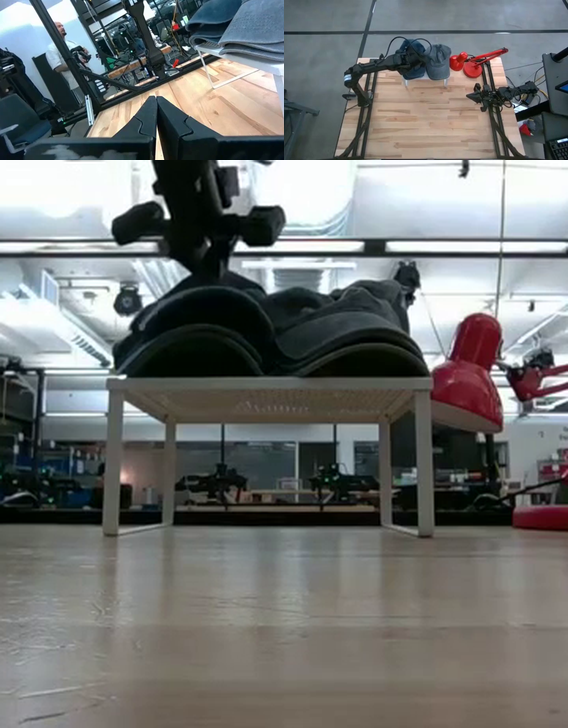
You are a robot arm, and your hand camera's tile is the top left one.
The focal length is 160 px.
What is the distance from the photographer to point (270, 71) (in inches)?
8.31

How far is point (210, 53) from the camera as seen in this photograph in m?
0.408

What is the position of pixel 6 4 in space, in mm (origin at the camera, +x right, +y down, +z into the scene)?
(-2347, -1315, 2771)

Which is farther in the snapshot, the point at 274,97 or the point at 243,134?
the point at 274,97

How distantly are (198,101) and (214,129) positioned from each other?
147 mm

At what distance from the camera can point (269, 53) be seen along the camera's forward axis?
207 millimetres

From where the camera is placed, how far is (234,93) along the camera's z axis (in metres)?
0.469

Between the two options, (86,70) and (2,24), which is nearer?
(86,70)

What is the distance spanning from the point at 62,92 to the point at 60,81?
0.660 ft

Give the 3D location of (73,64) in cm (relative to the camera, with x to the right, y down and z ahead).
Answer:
(-32.3, -7.5, 76.1)

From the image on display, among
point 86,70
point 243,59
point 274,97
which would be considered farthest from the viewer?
point 86,70

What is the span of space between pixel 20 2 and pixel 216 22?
11.830ft

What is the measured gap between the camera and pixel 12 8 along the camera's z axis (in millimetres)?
2810

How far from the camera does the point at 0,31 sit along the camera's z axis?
2.797m

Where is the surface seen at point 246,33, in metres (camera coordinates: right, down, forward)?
(0.147, -0.066, 0.223)

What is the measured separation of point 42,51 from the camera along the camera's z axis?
302.9cm

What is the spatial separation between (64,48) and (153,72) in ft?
1.438

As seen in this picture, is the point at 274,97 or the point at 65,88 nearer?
the point at 274,97

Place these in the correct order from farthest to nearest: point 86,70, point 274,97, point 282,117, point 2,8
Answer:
point 2,8 > point 86,70 > point 274,97 > point 282,117

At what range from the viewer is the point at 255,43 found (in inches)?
8.28

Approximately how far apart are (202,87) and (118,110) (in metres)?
0.379

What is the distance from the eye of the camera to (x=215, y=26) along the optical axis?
0.373 metres

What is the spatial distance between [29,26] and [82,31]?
96.7 cm
